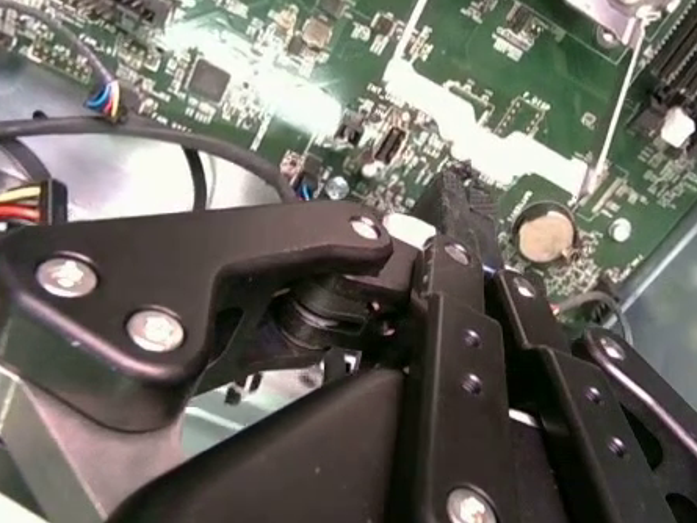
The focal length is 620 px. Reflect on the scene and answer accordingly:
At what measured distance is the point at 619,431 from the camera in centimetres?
8.9

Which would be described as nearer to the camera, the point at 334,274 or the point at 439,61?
the point at 334,274

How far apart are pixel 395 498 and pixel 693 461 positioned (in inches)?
2.42

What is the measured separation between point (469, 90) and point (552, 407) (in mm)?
125

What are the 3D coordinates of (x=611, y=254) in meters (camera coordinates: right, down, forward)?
(0.096, -0.003, 0.218)

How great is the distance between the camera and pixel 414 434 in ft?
0.246

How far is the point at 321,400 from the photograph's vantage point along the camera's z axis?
8.2 cm

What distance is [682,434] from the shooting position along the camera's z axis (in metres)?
0.103

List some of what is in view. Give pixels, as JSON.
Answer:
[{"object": "thin wire locking lever", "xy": [621, 99]}]

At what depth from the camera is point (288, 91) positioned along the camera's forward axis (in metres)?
0.197

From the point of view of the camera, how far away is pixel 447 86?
19.1 centimetres

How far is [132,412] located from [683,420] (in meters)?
0.092

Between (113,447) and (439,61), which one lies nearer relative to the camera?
(113,447)

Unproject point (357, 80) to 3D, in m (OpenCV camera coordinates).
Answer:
(0.003, -0.057, 0.193)

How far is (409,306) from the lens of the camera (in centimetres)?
11.6

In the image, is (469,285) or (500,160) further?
(500,160)

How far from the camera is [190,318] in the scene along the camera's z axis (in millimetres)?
78

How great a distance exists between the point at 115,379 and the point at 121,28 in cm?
15.4
